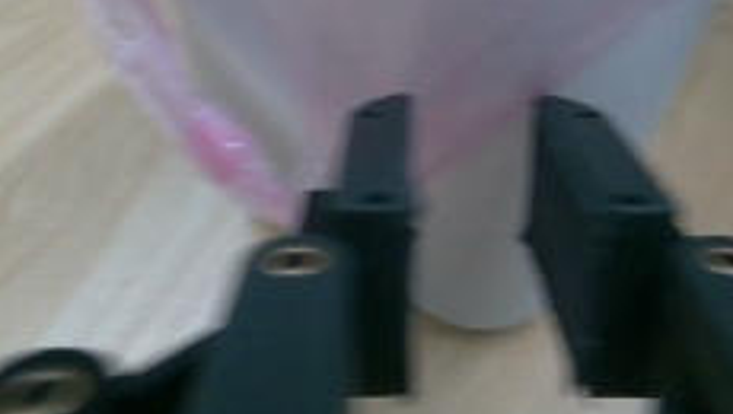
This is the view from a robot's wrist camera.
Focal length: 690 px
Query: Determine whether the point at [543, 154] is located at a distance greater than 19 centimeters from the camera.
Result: Nope.
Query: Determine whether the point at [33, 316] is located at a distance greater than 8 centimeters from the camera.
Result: Yep.
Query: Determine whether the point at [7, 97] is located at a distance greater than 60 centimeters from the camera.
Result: Nope.
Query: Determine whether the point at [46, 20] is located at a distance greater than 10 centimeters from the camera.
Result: Yep.
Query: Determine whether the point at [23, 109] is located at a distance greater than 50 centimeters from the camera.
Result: Nope.
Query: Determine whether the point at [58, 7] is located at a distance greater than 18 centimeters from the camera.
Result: Yep.
